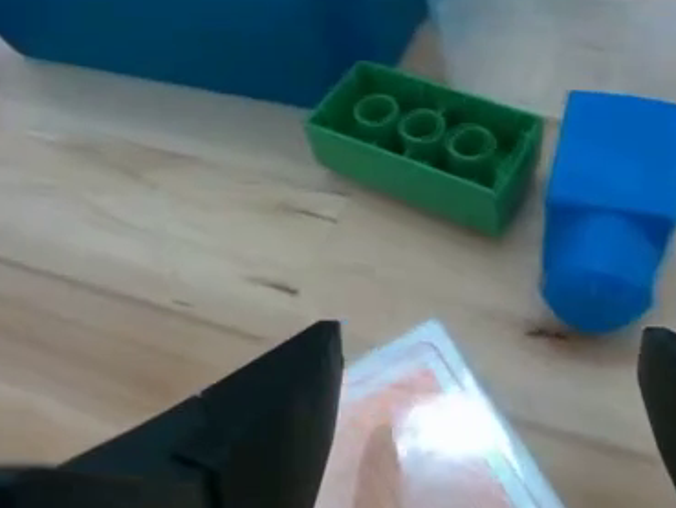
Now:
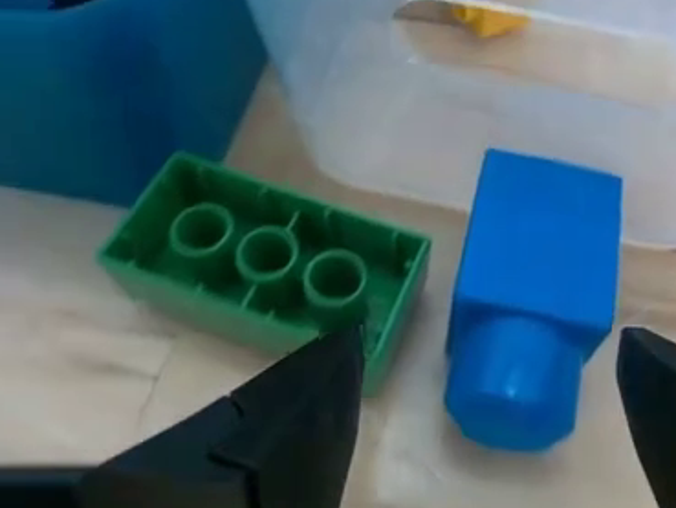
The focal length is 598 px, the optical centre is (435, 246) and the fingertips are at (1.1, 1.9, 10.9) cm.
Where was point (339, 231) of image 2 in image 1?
[475, 112]
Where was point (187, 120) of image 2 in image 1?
[371, 39]
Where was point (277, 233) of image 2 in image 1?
[430, 113]
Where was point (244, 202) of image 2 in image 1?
[406, 94]
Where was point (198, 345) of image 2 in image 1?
[366, 201]
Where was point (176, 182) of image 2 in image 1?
[359, 80]
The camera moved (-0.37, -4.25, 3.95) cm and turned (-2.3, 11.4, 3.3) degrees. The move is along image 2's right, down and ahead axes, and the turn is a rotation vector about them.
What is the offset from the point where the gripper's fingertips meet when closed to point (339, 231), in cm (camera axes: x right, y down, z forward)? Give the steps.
In image 1: (475, 112)
Lens distortion: small
With the camera's turn undone = (475, 112) rotated by (2.3, -11.4, -3.3) degrees = (347, 87)
Parallax in y = 87 - 231 = -144 px
Pixels from centre = 87 - 246 = -159 px
Depth = (focal length · move down - pixels from centre · move ahead) / parallax = (598 · (-4.25) - (-159) · 3.95) / (-144) = (-2541.5 - (-628.05)) / (-144) = -1913.45 / (-144) = 13.3 cm
Right of the camera = (x - centre x) · depth / focal length = (339 - 435) · 13.3 / 598 = -2.1 cm
Down from the camera = (y - centre y) · depth / focal length = (231 - 246) · 13.3 / 598 = -0.3 cm
From the fingertips = (right, down, depth) - fingertips = (-2.1, -0.3, 13.3) - (1.1, 1.9, 10.9) = (-3.2, -2.2, 2.4) cm
Between the fingers? no
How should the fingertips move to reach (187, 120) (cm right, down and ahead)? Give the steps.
In image 1: (371, 39)
Lens distortion: small
With the camera's turn undone = (371, 39) rotated by (2.3, -11.4, -3.3) degrees = (231, 9)
Parallax in y = 9 - 120 = -111 px
Pixels from centre = 9 - 246 = -237 px
Depth = (focal length · move down - pixels from centre · move ahead) / parallax = (598 · (-4.25) - (-237) · 3.95) / (-111) = (-2541.5 - (-936.15)) / (-111) = -1605.35 / (-111) = 14.5 cm
Right of the camera = (x - centre x) · depth / focal length = (187 - 435) · 14.5 / 598 = -6.0 cm
Down from the camera = (y - centre y) · depth / focal length = (120 - 246) · 14.5 / 598 = -3.1 cm
From the fingertips = (right, down, depth) - fingertips = (-6.0, -3.1, 14.5) - (1.1, 1.9, 10.9) = (-7.1, -5.0, 3.6) cm
Between the fingers? no
